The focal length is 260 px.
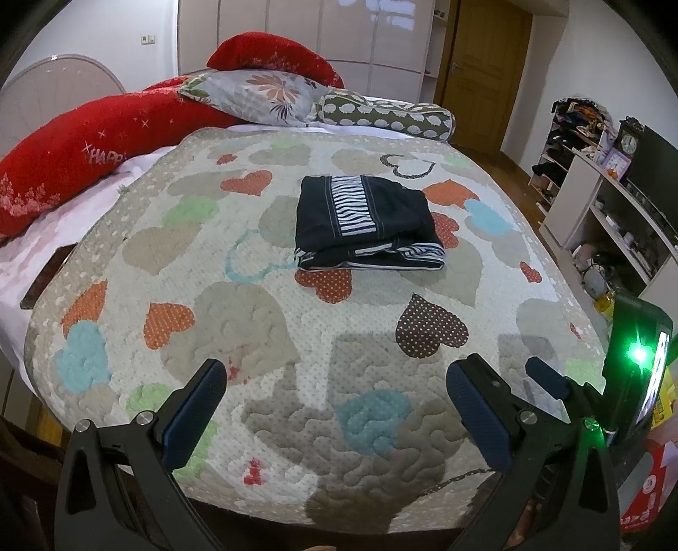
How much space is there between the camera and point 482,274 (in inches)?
11.53

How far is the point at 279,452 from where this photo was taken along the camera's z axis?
0.162 meters

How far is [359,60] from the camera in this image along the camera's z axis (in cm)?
146.5

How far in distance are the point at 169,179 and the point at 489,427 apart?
574 millimetres

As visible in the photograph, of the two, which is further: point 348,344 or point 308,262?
point 308,262

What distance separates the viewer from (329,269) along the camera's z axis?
278 millimetres

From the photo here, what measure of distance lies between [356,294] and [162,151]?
2.121 ft

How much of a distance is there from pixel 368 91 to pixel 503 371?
2199 mm

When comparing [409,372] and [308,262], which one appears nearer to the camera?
[409,372]

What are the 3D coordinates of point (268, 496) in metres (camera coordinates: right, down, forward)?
(-0.051, 0.159, 0.142)

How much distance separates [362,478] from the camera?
15.5 centimetres

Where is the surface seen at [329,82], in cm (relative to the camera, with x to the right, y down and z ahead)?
(-2.6, -81.4, 81.9)

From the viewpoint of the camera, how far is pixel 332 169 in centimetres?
44.7

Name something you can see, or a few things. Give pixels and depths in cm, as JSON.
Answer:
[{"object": "folded pants", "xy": [366, 224], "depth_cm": 24.6}]

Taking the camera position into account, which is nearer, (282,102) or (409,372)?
(409,372)

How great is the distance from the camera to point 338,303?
0.251 m

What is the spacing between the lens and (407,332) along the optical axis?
0.232 m

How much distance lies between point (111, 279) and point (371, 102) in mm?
805
